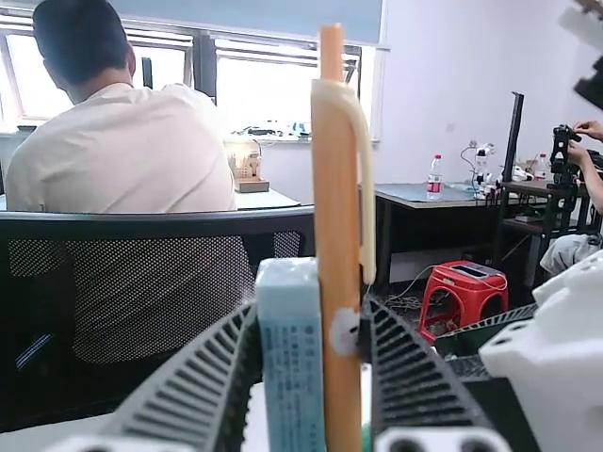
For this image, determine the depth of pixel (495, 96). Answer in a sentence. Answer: That's 9.6 feet.
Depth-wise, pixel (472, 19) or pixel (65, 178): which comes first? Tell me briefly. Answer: Should be pixel (65, 178).
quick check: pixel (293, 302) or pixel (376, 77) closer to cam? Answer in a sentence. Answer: Pixel (293, 302) is closest.
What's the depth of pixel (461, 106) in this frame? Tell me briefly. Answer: Maybe 9.5 feet.
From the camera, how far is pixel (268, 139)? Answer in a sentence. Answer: The depth is 8.9 feet.
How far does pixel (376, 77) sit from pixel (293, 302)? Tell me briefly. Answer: About 9.2 feet, straight-line.
